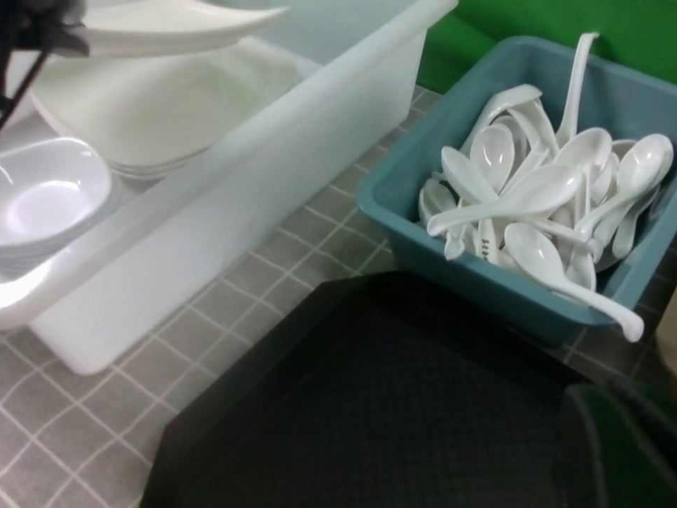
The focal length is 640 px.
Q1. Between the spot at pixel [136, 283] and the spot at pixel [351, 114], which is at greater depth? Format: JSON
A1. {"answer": "spot at pixel [351, 114]"}

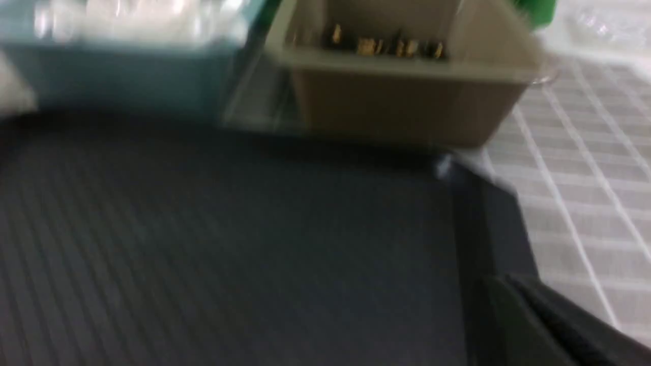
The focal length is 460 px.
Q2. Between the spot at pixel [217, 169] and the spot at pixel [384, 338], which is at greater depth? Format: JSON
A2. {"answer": "spot at pixel [217, 169]"}

